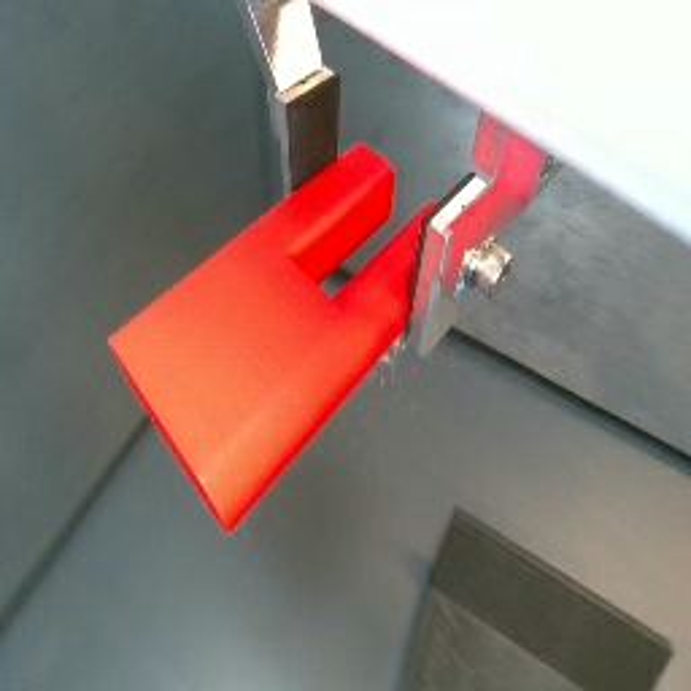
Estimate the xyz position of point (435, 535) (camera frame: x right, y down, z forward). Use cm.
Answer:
(6.4, 9.1, 27.3)

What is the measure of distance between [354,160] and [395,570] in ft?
0.619

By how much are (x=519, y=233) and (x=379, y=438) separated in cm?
15.8

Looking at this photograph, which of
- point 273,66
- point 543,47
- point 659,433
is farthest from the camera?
point 659,433

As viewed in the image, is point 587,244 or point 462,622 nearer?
point 462,622

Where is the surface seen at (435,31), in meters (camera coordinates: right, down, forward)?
(0.017, -0.042, 0.074)

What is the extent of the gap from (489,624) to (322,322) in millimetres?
196

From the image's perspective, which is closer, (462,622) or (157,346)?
(157,346)

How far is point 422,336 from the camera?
0.134 m

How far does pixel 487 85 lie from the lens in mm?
71

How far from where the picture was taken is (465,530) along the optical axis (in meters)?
0.242

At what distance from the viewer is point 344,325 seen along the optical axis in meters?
0.127

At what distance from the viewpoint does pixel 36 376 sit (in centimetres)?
24.7

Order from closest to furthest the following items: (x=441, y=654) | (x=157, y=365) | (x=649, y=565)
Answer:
(x=157, y=365)
(x=441, y=654)
(x=649, y=565)

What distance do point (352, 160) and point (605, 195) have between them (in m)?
0.236

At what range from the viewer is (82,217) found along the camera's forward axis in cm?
26.8

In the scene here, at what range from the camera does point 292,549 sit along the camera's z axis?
26.5 cm

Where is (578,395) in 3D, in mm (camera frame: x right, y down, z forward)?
(182, 26, 316)

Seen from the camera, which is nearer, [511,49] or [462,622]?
[511,49]

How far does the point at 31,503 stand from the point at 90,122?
18.2 centimetres

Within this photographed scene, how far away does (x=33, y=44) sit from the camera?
0.835 feet

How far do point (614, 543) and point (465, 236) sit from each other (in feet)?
0.821

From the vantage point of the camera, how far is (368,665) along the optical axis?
238 mm
